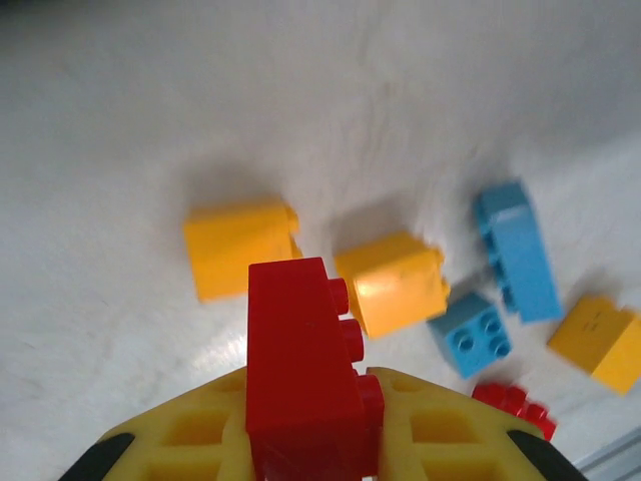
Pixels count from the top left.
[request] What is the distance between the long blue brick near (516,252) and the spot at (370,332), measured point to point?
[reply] around 7.6 centimetres
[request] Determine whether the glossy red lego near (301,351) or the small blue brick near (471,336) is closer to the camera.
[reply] the glossy red lego
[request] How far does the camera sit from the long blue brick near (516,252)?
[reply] around 17.7 centimetres
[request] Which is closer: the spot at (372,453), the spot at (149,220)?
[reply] the spot at (372,453)
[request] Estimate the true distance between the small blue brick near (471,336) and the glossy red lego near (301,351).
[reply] around 14.7 centimetres
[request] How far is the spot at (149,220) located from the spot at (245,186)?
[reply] around 4.4 centimetres
